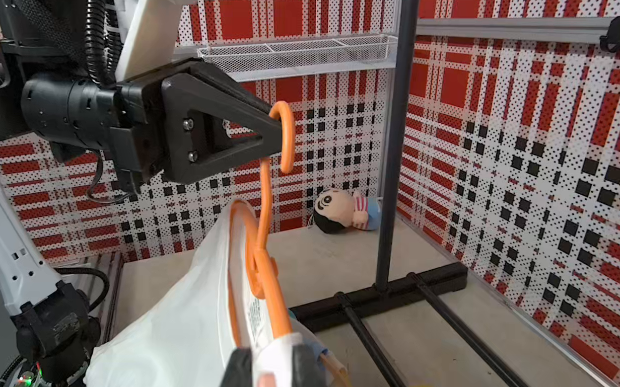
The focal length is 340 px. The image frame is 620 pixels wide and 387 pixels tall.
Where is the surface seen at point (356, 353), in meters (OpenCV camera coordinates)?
(0.074, 0.247, 0.582)

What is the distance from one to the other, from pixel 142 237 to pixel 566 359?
85.7cm

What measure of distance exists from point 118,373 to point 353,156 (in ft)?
2.422

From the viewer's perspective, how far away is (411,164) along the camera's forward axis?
93.3cm

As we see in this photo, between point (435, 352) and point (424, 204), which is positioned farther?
point (424, 204)

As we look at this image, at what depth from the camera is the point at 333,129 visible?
889 millimetres

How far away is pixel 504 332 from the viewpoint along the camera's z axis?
0.638 m

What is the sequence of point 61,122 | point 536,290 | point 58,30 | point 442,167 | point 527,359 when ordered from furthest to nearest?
point 442,167, point 536,290, point 527,359, point 61,122, point 58,30

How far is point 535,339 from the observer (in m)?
0.628

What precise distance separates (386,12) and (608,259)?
618 millimetres

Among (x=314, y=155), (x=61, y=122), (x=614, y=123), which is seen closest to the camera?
(x=61, y=122)

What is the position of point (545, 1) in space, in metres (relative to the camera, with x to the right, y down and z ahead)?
(0.358, -0.277, 0.565)

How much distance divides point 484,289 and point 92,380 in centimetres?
70.1

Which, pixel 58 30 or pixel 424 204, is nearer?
pixel 58 30

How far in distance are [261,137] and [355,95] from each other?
709mm

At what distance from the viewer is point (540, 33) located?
0.546 meters

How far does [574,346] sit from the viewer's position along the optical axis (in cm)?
65.0

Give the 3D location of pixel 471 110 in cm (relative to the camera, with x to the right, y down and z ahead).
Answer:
(32.4, -15.8, 73.5)

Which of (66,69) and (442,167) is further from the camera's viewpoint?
(442,167)

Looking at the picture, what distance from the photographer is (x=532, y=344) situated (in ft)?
2.030

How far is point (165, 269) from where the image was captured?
0.742m

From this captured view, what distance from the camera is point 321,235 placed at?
2.886 feet

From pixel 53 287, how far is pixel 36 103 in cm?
32.6
